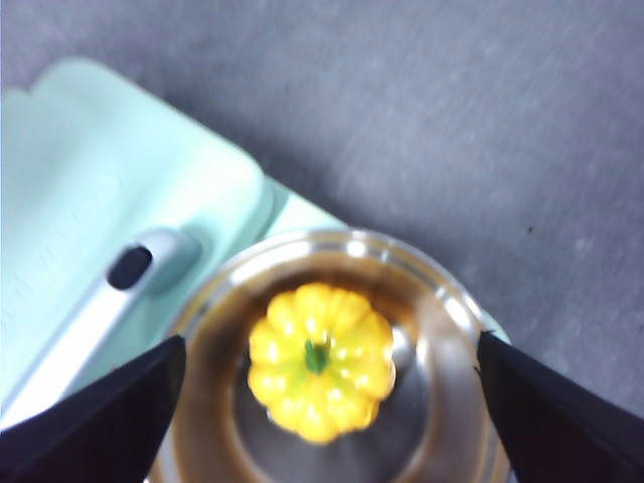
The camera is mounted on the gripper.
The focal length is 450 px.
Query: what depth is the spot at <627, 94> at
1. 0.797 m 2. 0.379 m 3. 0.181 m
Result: 2. 0.379 m
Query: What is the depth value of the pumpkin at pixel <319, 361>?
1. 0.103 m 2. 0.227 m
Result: 2. 0.227 m
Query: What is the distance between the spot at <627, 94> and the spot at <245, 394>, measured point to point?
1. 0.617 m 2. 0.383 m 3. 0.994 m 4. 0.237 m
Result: 2. 0.383 m
